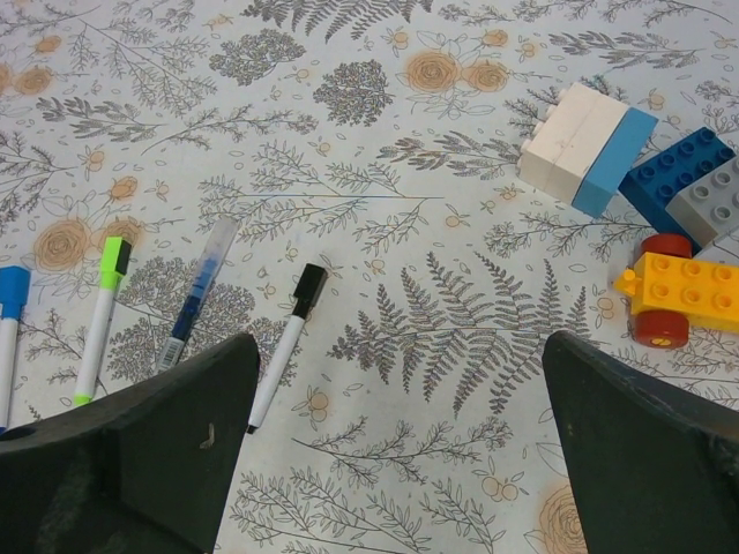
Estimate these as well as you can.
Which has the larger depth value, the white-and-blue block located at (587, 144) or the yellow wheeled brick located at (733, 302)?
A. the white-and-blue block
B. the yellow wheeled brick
A
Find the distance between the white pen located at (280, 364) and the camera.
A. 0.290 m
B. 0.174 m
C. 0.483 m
A
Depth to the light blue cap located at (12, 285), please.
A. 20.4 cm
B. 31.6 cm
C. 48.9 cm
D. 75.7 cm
B
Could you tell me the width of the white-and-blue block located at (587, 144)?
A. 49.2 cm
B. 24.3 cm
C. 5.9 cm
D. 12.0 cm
C
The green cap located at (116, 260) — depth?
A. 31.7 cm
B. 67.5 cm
A
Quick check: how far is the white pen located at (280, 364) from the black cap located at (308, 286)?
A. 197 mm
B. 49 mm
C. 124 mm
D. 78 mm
B
